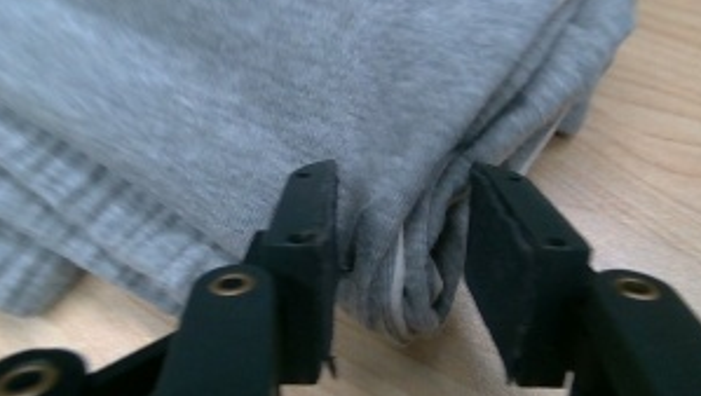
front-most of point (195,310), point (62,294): point (195,310)
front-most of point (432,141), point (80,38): point (432,141)
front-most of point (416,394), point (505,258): point (505,258)
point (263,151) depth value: 99 mm
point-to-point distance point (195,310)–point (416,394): 69 mm
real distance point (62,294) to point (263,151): 67 mm
